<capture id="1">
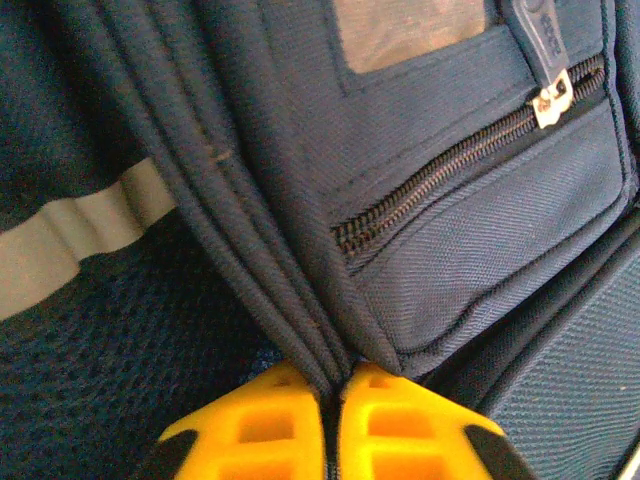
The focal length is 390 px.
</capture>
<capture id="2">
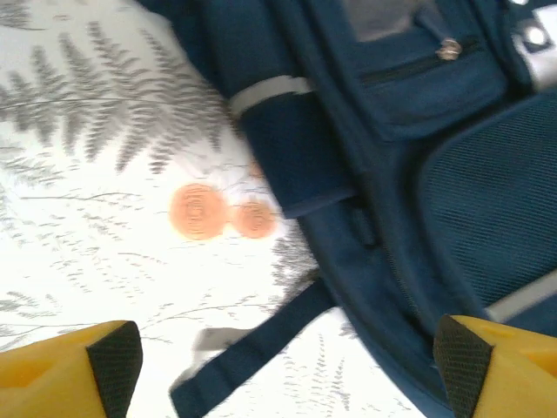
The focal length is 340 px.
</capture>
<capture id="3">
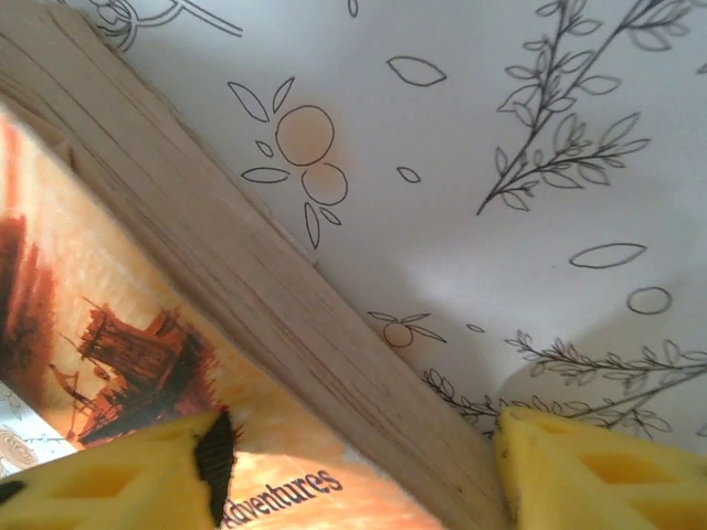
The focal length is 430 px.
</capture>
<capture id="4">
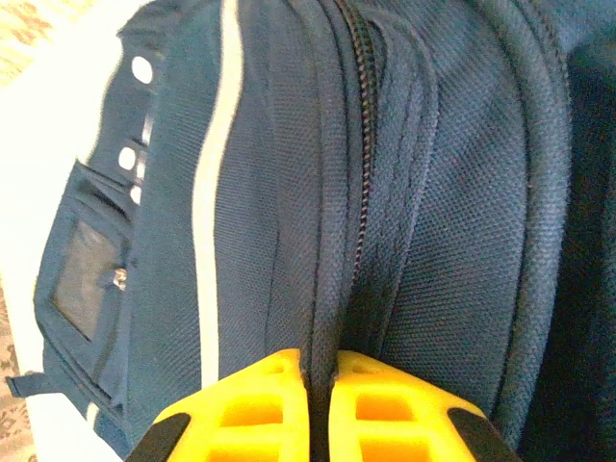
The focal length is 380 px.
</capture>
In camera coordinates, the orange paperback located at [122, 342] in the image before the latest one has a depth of 91 millimetres.
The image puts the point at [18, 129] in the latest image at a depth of 448 millimetres.
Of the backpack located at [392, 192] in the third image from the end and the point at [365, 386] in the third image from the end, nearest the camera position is the backpack located at [392, 192] in the third image from the end.
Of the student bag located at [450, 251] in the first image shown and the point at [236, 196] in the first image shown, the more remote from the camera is the student bag located at [450, 251] in the first image shown.
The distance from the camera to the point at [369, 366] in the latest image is 80 millimetres.
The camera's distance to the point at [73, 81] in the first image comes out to 61 millimetres.
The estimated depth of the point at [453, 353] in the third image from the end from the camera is 84 millimetres.
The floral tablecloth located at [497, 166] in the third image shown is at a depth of 73 millimetres.
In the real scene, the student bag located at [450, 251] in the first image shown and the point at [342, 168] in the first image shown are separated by 37 millimetres, point to point.
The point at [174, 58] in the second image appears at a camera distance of 236 millimetres.
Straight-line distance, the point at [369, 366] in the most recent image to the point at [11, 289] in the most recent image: 514 millimetres.
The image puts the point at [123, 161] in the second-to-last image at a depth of 78 millimetres.
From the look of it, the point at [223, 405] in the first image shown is 71 millimetres from the camera.
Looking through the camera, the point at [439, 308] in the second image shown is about 208 millimetres away.
